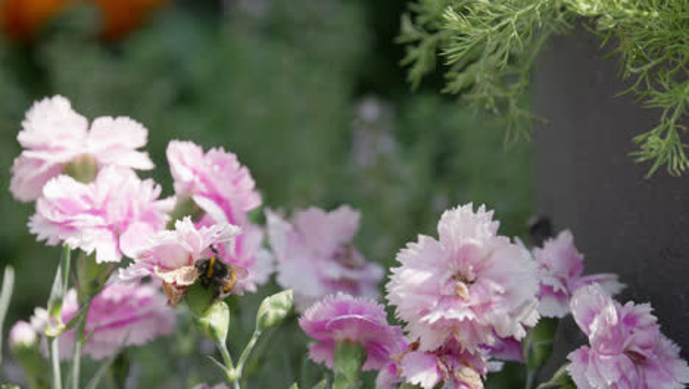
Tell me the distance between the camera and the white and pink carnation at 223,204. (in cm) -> around 40.6 cm
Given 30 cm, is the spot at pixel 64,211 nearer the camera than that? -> no
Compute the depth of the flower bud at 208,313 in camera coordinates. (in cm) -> around 36.6 cm
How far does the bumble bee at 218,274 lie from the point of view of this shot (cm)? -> around 36.5 cm
